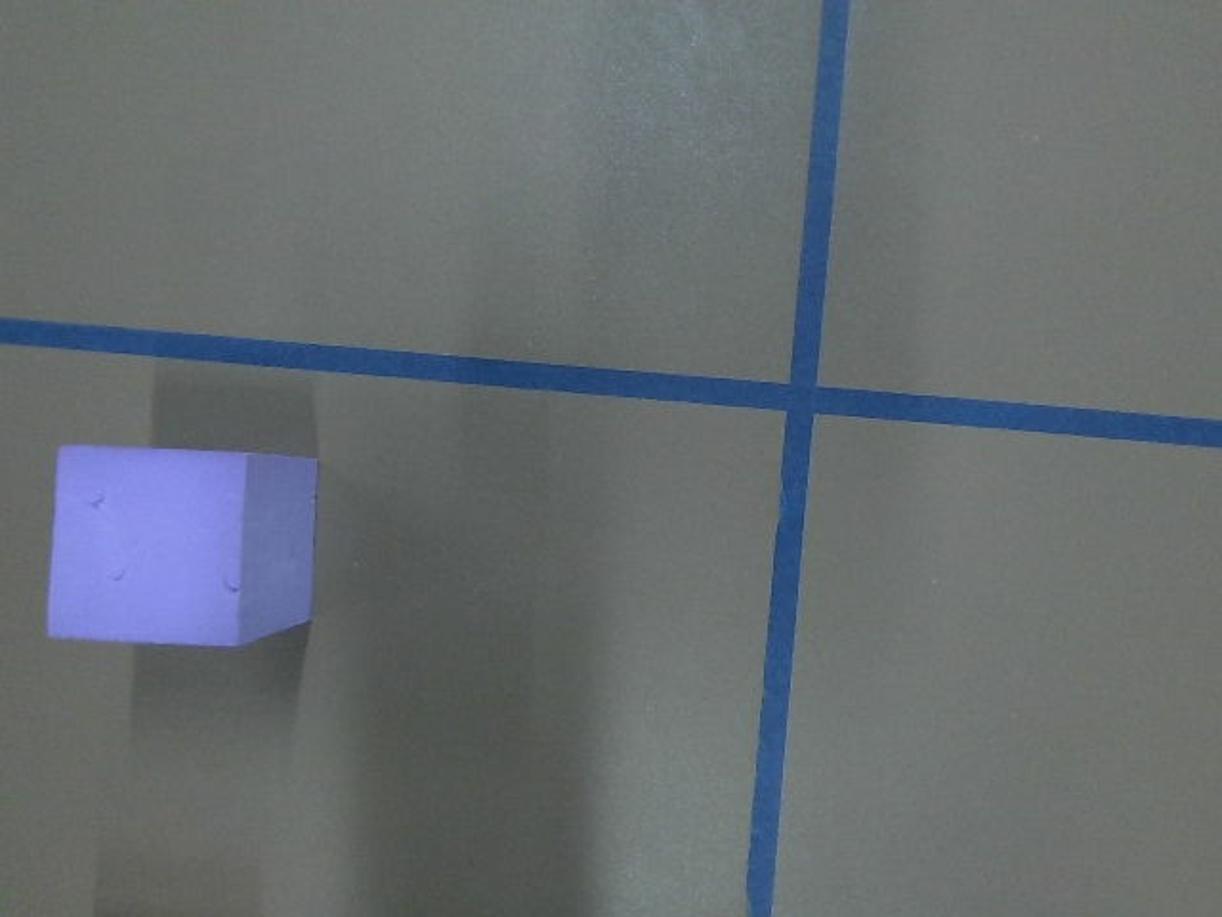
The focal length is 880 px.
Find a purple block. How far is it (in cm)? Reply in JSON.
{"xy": [184, 545], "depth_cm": 27.9}
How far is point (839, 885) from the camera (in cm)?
33.0
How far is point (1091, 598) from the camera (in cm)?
33.0
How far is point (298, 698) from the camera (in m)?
0.339
